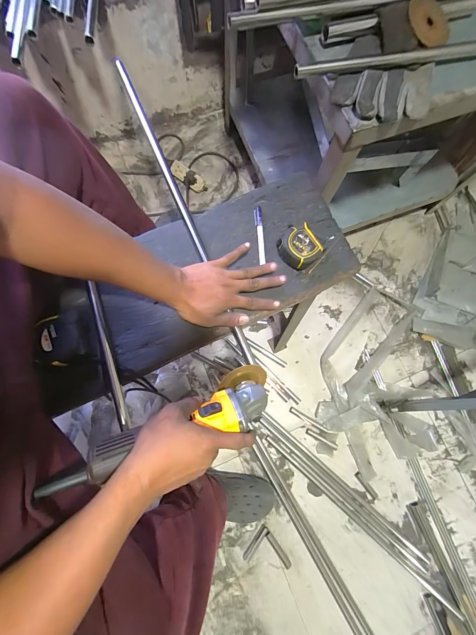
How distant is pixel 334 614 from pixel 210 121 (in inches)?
64.08

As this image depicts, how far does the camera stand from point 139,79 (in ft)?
2.995

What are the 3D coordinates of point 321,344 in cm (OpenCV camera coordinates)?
(27.4, 8.8, 91.8)

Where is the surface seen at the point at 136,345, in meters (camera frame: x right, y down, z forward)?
(-0.183, 0.051, 0.509)

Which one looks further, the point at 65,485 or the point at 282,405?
the point at 282,405

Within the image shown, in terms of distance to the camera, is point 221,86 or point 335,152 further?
point 221,86

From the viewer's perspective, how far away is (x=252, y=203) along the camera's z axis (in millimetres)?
572

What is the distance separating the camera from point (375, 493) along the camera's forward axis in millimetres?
820

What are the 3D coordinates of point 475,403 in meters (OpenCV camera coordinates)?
(0.533, 0.193, 0.631)

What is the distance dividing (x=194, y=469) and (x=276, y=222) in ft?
1.497

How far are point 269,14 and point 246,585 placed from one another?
1238 millimetres

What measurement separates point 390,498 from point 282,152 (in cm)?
109.1

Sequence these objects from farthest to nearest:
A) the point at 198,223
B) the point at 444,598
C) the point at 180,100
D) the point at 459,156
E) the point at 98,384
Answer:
the point at 180,100
the point at 459,156
the point at 444,598
the point at 198,223
the point at 98,384

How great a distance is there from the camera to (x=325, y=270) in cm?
55.1

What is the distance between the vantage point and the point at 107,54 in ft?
2.694

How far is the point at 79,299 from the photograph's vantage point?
20.15 inches

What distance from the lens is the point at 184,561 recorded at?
45.6cm

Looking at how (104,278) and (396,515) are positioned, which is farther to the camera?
(396,515)

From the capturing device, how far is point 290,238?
1.676 feet

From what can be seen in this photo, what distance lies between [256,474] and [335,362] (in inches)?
16.45

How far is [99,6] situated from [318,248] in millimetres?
874

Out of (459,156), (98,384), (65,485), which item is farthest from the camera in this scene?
(459,156)

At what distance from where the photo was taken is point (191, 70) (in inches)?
36.64
